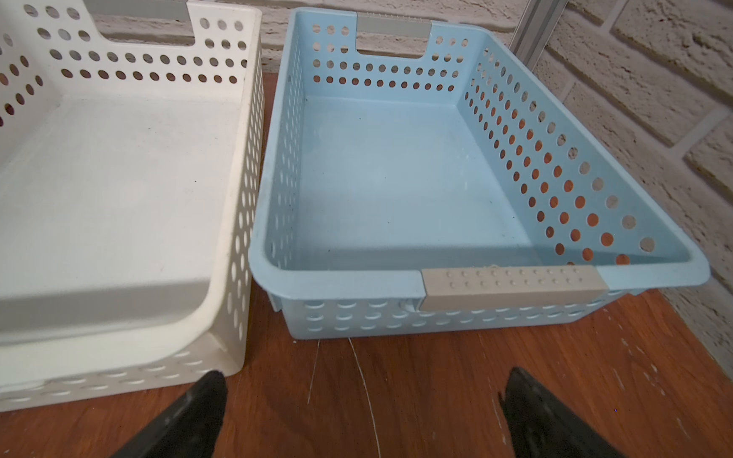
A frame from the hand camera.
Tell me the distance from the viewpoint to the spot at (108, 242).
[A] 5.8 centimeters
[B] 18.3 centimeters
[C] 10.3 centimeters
[B] 18.3 centimeters
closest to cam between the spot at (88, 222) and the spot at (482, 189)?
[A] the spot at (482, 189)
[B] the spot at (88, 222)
[B] the spot at (88, 222)
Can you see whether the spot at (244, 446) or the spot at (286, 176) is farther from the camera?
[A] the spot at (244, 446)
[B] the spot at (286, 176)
[B] the spot at (286, 176)
